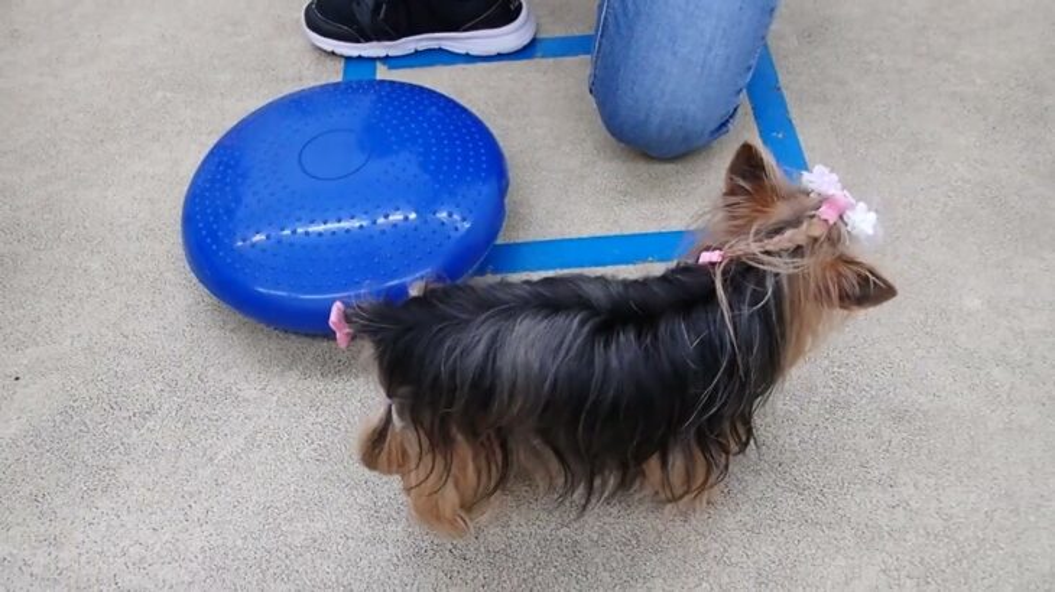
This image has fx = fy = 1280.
[request] How far away does the yorkshire terrier dog at 613,357 sit from the point where this was shot?
[reply] 3.3 feet
[request] What's the depth to the blue balance disc at 343,199?
[reply] 4.3 feet
[request] What's the distance to the spot at pixel 216,436 from the camera position?
[reply] 4.3 feet
[request] What distance separates the spot at pixel 977,344 from the camera?
[reply] 4.4 feet
[request] What depth would a depth sensor at the camera report for the spot at pixel 711,13?
[reply] 4.5 feet
[request] Could you estimate how far the spot at pixel 168,12 is from the camera?
[reply] 6.0 feet
